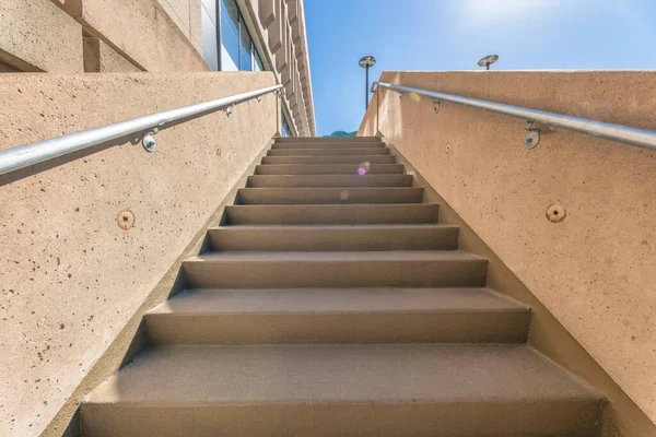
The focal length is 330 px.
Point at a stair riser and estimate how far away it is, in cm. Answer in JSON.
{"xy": [336, 327], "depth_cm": 132.2}
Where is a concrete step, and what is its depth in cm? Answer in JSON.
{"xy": [339, 315], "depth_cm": 131.7}
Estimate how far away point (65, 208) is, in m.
1.03
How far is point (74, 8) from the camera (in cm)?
148.9
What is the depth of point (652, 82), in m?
0.98
